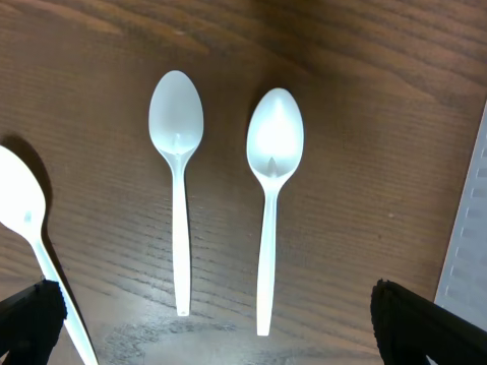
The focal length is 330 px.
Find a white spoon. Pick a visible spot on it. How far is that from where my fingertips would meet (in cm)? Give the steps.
Where the fingertips would meet: at (209, 299), depth: about 9.5 cm
White spoon: at (175, 106), depth: about 22.3 cm
Ahead = object depth - fingertip depth = 22.3 - 9.5 = 12.8 cm
Right of the fingertips: about -2.4 cm
Down from the fingertips: about -8.5 cm
Straight-line distance = sqrt(ahead^2 + right^2 + down^2) = sqrt(12.8^2 + (-2.4)^2 + (-8.5)^2) = 15.6 cm
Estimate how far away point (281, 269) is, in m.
0.232
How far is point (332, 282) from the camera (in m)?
0.232
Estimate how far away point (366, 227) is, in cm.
23.1
